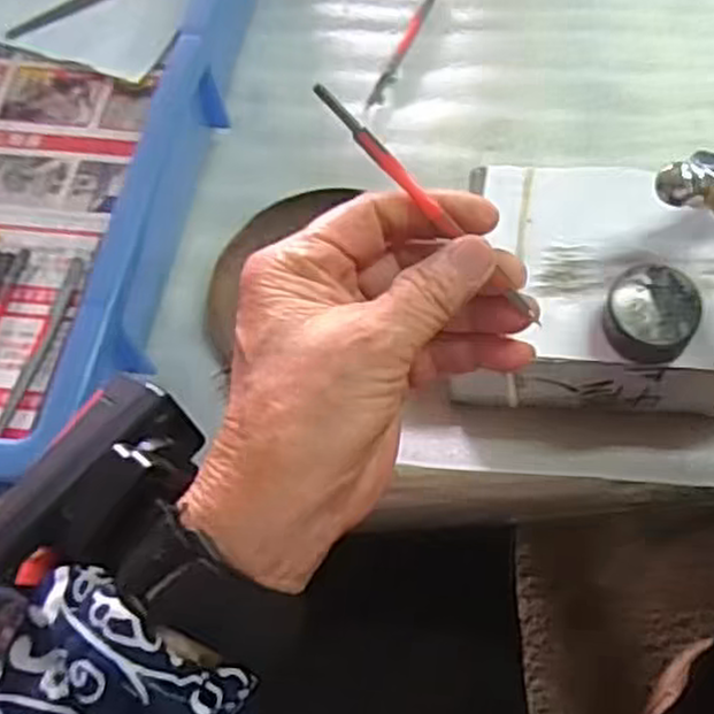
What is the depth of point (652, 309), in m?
0.33
